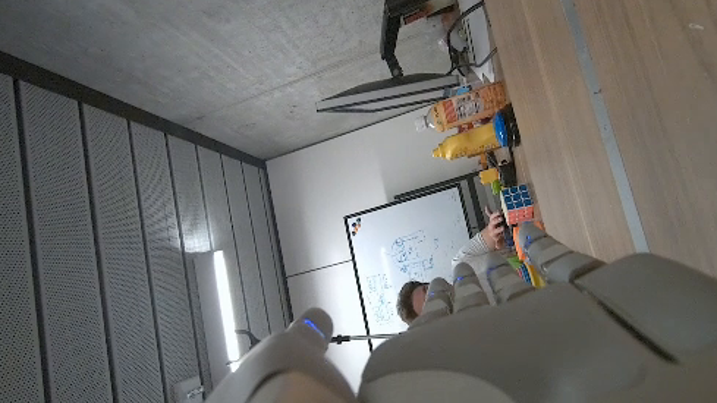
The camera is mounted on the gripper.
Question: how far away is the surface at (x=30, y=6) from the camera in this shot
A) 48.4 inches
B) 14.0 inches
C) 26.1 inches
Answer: A

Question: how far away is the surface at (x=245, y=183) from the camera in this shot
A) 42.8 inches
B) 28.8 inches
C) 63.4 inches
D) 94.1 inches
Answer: D

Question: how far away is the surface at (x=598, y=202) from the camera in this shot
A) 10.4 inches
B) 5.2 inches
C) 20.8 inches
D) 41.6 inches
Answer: A

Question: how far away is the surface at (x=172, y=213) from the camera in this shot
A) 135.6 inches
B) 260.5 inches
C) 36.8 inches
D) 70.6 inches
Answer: D

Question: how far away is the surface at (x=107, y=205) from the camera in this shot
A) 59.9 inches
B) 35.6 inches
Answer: A

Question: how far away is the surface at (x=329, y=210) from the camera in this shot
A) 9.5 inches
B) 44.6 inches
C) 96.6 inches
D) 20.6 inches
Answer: C

